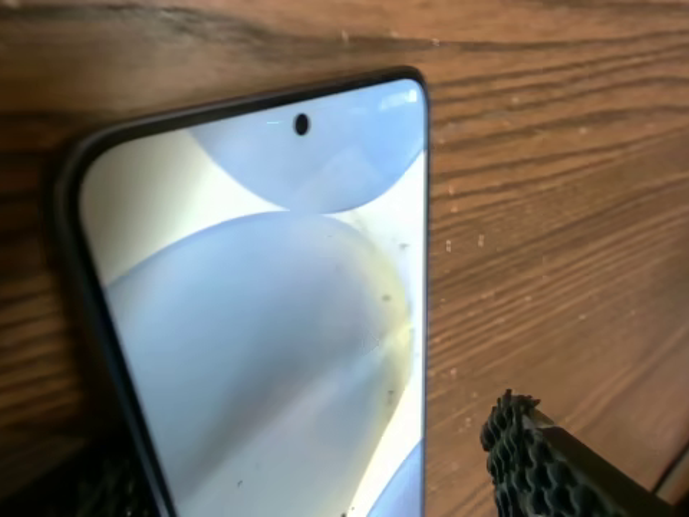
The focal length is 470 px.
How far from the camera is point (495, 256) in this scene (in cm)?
14.1

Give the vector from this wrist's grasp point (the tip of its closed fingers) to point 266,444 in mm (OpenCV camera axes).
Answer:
(-10, 7, 7)

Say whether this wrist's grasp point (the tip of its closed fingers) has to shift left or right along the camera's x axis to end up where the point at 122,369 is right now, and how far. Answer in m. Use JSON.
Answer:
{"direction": "left", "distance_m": 0.032}

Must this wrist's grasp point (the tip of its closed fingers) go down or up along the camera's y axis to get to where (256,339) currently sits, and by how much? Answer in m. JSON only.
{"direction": "up", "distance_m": 0.018}

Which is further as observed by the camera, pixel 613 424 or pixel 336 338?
pixel 613 424

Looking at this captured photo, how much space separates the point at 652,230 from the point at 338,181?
162mm

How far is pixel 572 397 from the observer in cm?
20.5

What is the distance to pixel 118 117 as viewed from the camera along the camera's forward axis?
72mm

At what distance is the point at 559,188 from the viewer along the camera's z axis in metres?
0.148

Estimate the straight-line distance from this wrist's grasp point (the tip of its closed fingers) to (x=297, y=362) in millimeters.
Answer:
13

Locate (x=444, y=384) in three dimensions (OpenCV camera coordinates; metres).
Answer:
(0.031, 0.039, 0.148)

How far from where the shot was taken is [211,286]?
0.085 m

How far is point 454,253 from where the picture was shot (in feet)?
0.425

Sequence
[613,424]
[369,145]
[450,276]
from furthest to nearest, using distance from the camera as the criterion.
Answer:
[613,424], [450,276], [369,145]

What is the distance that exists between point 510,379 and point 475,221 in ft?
0.231

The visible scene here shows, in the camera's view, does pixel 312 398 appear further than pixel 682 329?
No

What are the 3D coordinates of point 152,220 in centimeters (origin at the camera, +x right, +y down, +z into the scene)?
(-3.2, -0.6, 7.5)

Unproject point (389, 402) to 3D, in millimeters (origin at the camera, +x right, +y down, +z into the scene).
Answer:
(12, 38, 123)

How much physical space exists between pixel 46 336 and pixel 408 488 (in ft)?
0.364

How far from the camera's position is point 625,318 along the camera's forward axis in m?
0.209

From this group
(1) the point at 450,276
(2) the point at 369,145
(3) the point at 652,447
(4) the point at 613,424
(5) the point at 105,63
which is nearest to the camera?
(5) the point at 105,63

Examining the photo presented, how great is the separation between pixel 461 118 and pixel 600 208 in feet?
0.266

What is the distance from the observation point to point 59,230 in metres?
0.071

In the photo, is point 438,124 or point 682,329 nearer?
point 438,124

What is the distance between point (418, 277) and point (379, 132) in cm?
3.9

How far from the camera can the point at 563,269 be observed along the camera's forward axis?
0.165 m

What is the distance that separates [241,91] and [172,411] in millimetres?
61
